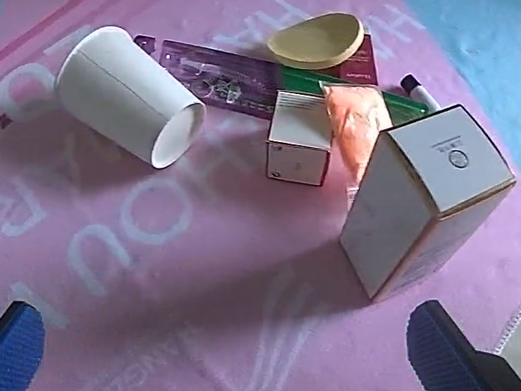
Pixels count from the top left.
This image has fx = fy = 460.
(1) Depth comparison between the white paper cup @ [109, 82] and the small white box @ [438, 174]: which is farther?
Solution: white paper cup
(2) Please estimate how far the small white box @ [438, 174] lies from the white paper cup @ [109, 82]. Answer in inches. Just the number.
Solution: 8.0
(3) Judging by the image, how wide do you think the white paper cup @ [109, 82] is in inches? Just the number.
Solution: 2.3
